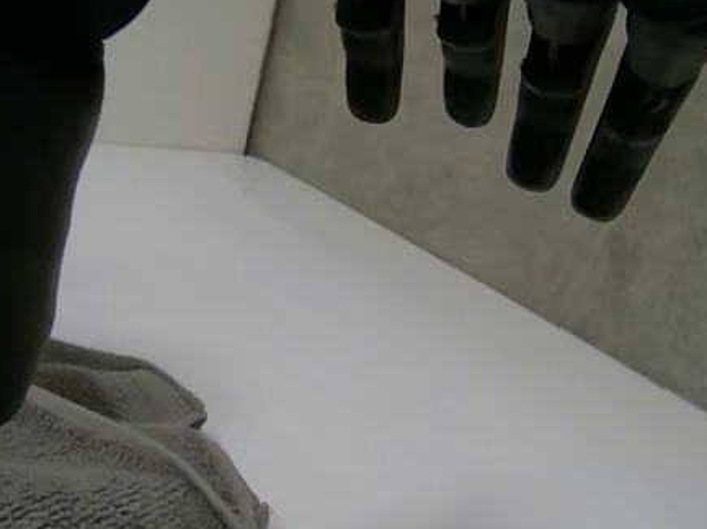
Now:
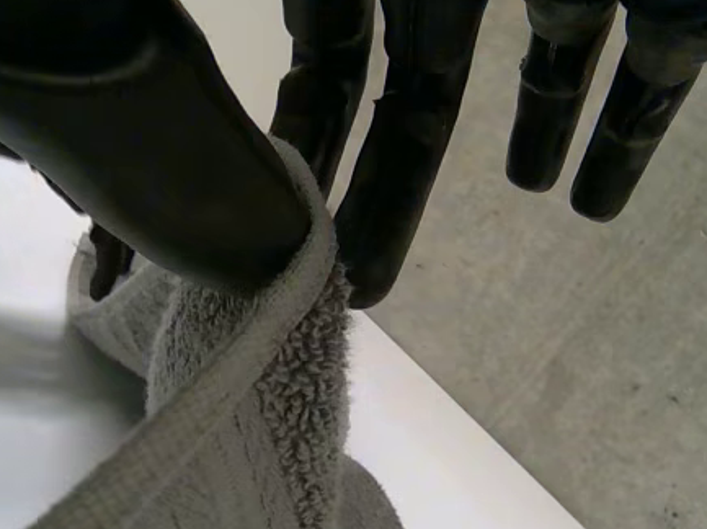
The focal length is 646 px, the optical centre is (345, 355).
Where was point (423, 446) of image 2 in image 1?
[489, 353]
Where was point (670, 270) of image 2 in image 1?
out of view
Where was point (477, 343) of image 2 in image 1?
[525, 235]
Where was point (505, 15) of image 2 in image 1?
out of view
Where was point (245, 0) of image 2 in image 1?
out of view
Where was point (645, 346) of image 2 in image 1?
out of view
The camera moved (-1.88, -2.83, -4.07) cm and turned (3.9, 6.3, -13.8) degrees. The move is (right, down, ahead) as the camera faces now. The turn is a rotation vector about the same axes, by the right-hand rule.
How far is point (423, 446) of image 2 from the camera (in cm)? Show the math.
Match in image 1: (489, 353)
Lens distortion: small
Without the rotation = (489, 353) rotated by (-3.9, -6.3, 13.8) degrees = (408, 422)
Parallax in y = 422 - 446 = -24 px
Pixels from centre = 422 - 355 = 67 px
Depth = (focal length * move down - pixels from centre * move ahead) / parallax = (646 * (-2.83) - 67 * (-4.07)) / (-24) = (-1828.18 - (-272.69)) / (-24) = -1555.49 / (-24) = 64.8 cm
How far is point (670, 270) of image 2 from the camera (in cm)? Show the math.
Match in image 1: out of view, so can't triangulate
Estimated depth ~ 66.4 cm
